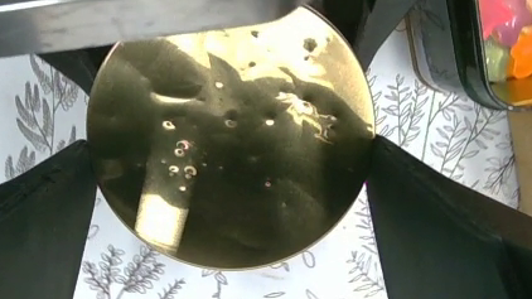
State whether the candy tin located at (448,48) appears left or right of the gripper. right
i need the depth for the candy tin located at (448,48) 162 millimeters
